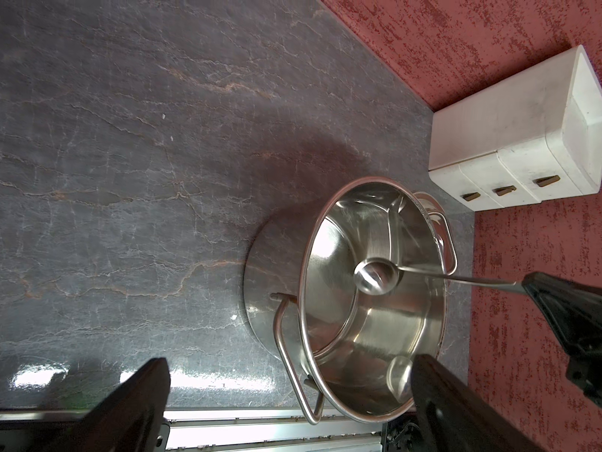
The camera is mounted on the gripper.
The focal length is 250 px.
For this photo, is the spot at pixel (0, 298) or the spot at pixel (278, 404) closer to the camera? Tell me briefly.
Looks like the spot at pixel (0, 298).
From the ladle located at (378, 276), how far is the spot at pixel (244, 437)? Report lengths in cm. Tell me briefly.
Around 30.8 centimetres.
